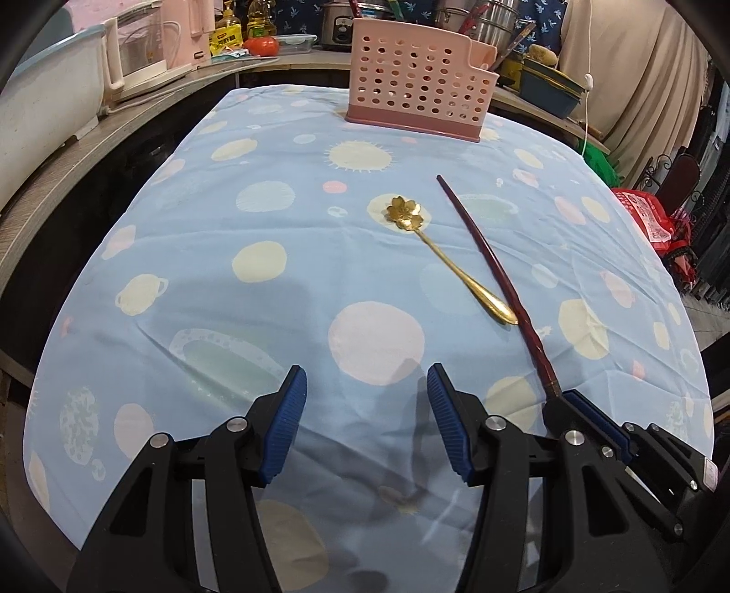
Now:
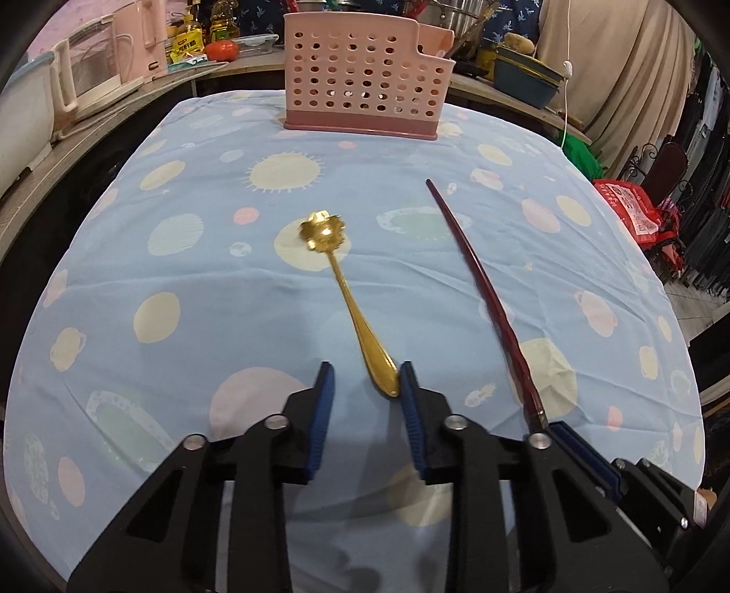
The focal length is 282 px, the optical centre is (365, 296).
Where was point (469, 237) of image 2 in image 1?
[519, 221]
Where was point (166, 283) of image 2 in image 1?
[266, 235]
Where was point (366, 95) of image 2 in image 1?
[423, 98]
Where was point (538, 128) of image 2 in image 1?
[561, 137]
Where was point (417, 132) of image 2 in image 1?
[464, 134]
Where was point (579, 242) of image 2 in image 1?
[601, 235]
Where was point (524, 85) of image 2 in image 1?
[548, 96]
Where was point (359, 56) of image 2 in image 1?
[419, 63]
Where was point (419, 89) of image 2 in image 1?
[467, 97]
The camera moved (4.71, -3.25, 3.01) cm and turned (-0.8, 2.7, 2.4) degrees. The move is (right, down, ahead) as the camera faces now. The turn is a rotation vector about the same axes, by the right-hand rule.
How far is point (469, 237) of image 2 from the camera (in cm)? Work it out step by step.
Match in image 1: (519, 221)
Lens distortion: too large to triangulate
Depth by eye ≈ 19.0 cm
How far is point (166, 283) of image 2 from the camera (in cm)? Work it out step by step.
Match in image 1: (266, 235)
Lens distortion: too large to triangulate
Depth by eye ≈ 14.2 cm
